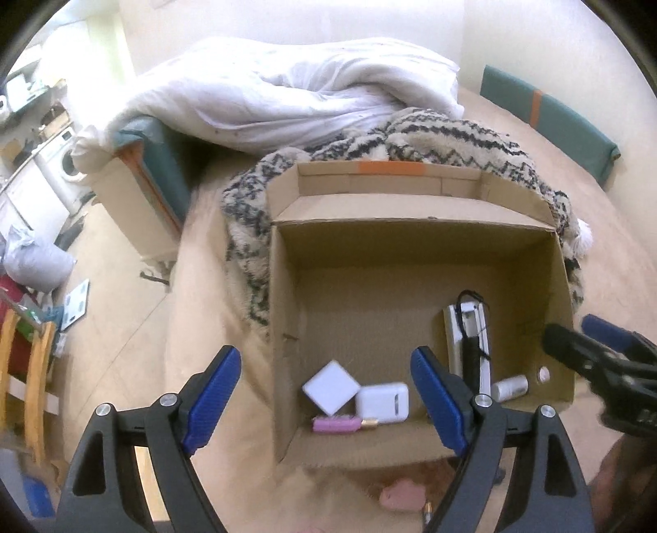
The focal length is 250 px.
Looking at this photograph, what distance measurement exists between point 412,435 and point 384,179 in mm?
322

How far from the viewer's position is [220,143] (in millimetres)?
412

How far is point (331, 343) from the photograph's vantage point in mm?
263

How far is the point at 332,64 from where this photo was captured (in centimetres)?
47.0

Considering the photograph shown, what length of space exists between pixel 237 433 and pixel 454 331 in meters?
0.258

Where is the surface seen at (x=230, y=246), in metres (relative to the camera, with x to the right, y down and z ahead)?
(-0.135, -0.047, 0.342)

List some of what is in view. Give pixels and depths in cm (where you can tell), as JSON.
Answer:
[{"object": "pink bottle", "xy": [335, 424], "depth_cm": 20.8}, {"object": "open cardboard box", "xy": [283, 287]}, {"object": "white duvet", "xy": [287, 94], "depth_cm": 41.7}, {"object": "cluttered floor", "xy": [61, 295]}, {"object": "white earbud case", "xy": [381, 402], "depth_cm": 22.5}, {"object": "white charger cube", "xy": [330, 388], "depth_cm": 22.6}]

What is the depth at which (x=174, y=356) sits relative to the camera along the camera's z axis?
28.6 cm

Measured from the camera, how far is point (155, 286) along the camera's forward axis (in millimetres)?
923

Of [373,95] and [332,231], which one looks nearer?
[332,231]

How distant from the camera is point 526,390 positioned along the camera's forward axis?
209 mm

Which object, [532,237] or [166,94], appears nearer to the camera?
[532,237]

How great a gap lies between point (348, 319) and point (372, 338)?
3.3 cm

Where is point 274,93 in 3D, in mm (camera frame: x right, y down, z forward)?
(-102, -368, 395)

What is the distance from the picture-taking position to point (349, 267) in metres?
0.284

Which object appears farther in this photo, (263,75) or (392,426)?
(263,75)

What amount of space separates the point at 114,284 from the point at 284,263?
4.151 ft

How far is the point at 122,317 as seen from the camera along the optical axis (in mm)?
845
